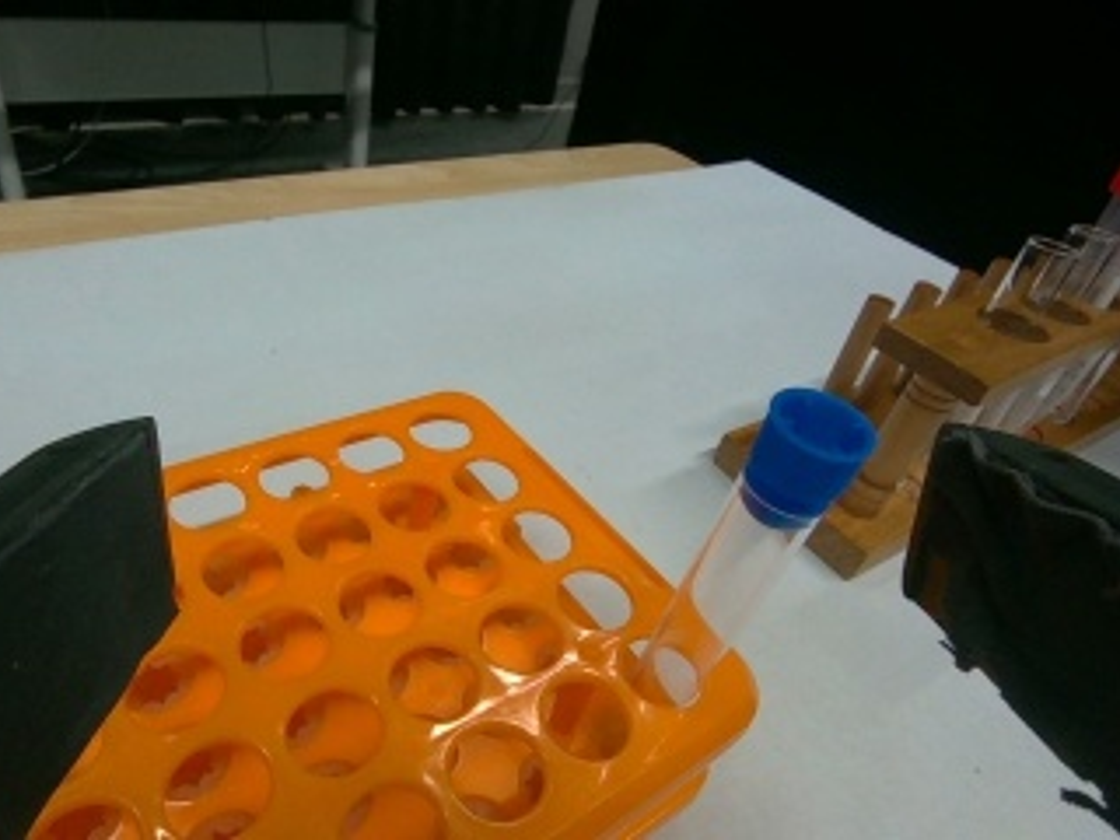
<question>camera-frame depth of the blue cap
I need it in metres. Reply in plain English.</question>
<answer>From the look of it, the blue cap is 0.116 meters from the camera.</answer>
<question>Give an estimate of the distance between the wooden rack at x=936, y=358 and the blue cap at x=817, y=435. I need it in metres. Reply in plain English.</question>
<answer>The vector from the wooden rack at x=936, y=358 to the blue cap at x=817, y=435 has a length of 0.134 meters.</answer>
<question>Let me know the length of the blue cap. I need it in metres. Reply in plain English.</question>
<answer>Along its longest axis, the blue cap measures 0.022 meters.</answer>
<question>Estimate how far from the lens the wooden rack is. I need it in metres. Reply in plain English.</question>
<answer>The scene depth at the wooden rack is 0.220 meters.</answer>
